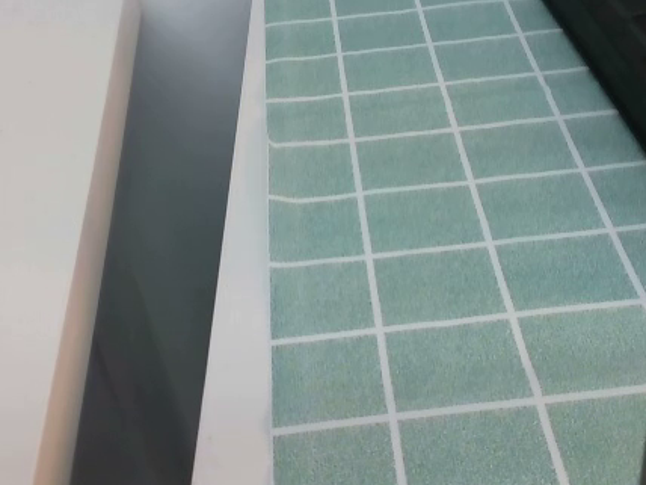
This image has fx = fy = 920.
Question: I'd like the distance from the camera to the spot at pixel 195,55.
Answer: 63.8 centimeters or so.

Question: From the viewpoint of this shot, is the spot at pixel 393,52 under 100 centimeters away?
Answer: Yes.

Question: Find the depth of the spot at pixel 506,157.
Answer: Maybe 41.6 centimeters.

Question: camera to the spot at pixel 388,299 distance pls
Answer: Close to 35.7 centimeters.

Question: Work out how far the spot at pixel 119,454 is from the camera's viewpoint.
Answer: It's about 89.9 centimeters away.

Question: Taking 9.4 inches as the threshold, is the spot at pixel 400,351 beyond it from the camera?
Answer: Yes.

